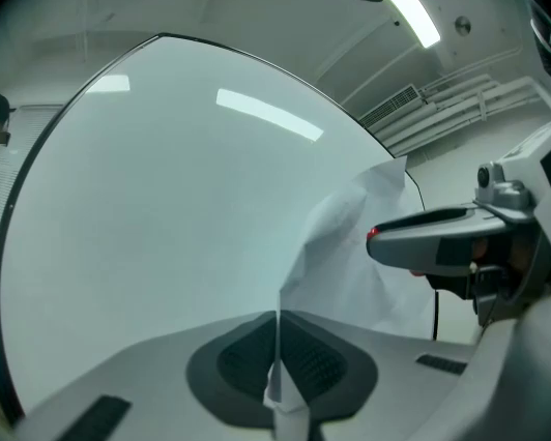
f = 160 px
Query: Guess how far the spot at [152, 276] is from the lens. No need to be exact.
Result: Depth: 0.10 m.
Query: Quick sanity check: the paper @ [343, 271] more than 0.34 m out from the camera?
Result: no
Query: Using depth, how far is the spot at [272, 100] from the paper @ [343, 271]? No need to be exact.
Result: Best guess: 0.31 m.
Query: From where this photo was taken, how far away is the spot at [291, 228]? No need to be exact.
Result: 0.18 m.
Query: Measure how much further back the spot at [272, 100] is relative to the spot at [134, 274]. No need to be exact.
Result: Just about 0.16 m.
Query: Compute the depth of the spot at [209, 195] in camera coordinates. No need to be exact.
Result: 0.15 m or so.
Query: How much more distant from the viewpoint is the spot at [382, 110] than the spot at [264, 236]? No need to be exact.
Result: Approximately 1.21 m.
